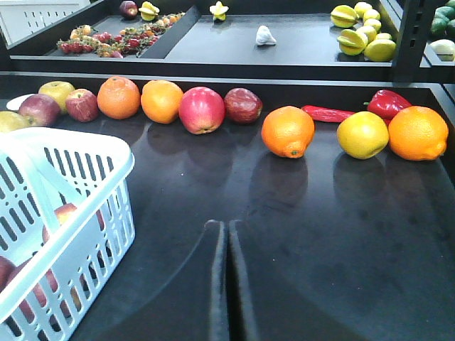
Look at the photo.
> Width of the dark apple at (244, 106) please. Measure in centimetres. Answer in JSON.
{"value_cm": 7.4}
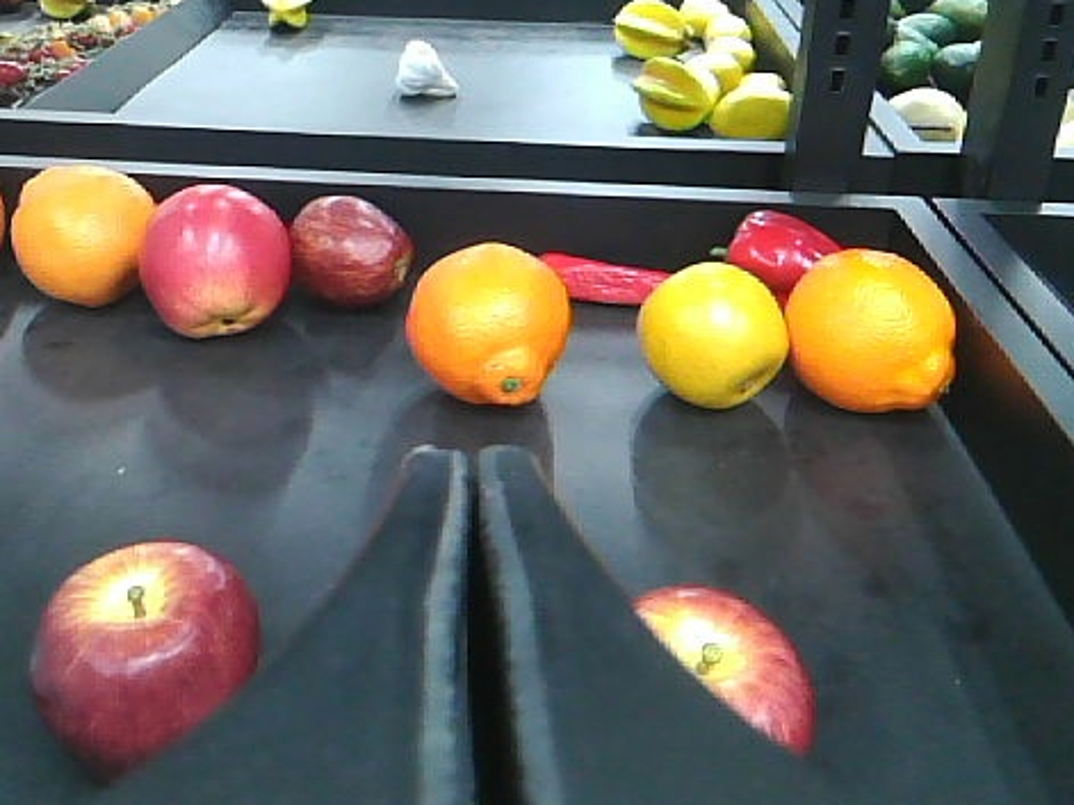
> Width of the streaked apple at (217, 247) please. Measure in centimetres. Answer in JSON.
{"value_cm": 9.2}
